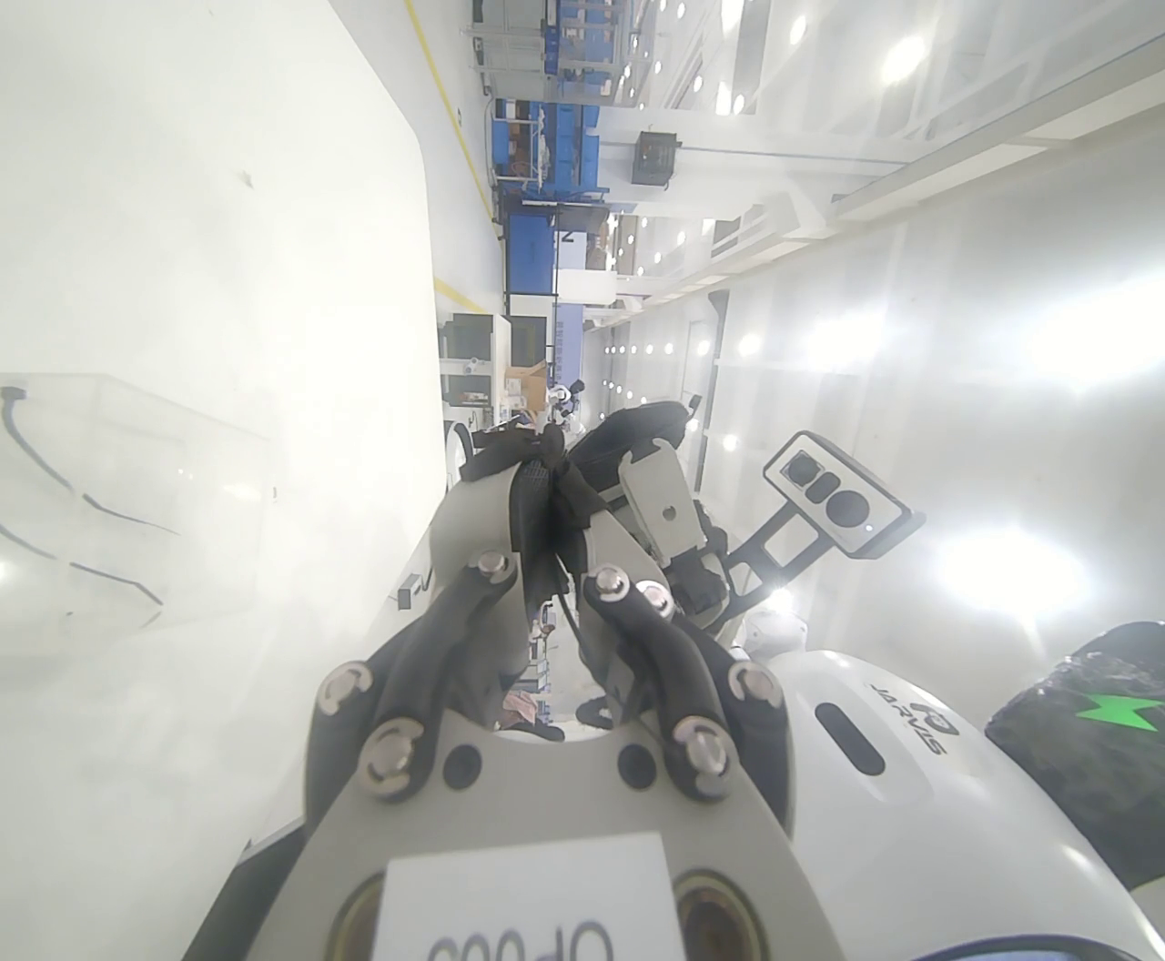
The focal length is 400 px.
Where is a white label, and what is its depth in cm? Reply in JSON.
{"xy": [596, 899], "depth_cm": 4.9}
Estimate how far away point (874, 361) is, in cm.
418.1
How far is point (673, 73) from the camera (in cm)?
458.0
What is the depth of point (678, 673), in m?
0.07
